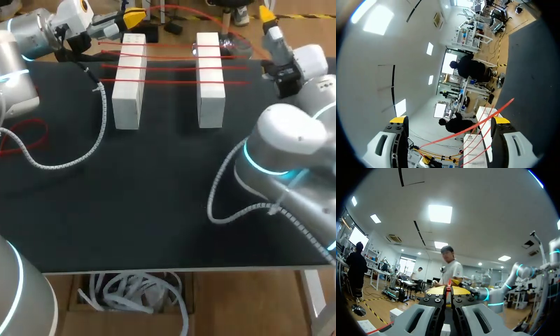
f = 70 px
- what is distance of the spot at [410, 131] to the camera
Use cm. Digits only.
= 219
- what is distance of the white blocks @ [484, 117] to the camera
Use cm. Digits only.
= 26
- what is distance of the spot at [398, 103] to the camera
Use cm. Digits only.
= 195
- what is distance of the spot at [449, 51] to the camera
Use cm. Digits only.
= 531
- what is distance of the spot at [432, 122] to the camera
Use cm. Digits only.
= 307
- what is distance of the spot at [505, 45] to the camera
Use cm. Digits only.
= 123
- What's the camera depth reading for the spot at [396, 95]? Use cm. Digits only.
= 185
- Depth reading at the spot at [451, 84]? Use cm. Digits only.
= 587
